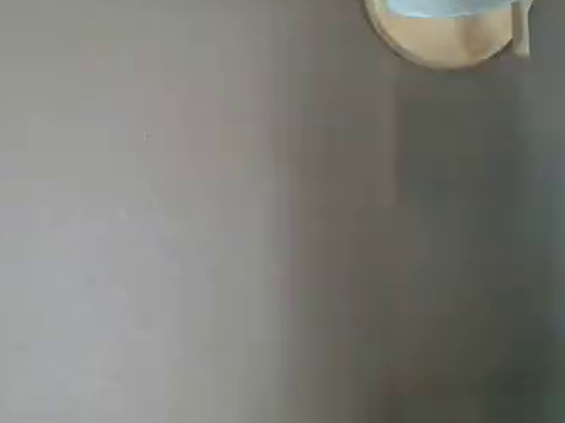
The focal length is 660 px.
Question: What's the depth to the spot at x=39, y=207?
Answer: about 588 mm

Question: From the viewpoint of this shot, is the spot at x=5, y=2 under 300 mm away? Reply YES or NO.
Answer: NO

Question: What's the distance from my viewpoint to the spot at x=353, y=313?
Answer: about 636 mm

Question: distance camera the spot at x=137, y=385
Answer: about 615 mm

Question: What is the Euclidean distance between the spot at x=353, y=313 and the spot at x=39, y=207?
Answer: about 315 mm

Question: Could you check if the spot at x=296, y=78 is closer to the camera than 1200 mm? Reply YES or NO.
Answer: YES

